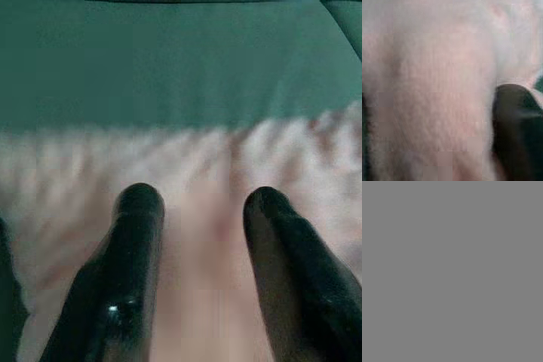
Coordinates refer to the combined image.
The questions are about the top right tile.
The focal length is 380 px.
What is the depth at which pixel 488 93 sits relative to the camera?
0.270 ft

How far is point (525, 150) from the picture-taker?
0.232ft

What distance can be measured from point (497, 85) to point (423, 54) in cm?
2.9

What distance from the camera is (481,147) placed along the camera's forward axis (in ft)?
0.246

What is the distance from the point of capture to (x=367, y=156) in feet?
0.261

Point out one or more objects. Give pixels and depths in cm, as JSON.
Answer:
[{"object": "pillow", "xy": [421, 51], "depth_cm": 7.9}]

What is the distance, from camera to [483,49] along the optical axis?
0.087m

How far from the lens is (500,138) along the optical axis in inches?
3.09

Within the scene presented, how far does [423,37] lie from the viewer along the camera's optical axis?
81 millimetres

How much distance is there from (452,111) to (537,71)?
77 mm

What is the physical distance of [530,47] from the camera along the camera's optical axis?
0.424ft

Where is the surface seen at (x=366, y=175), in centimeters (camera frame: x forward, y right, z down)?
(7.5, -1.7, 1.7)

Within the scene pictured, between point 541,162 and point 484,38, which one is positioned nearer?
point 541,162

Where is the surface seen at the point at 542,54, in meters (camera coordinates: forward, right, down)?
(0.146, 0.033, -0.014)

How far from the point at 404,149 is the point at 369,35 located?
0.092ft
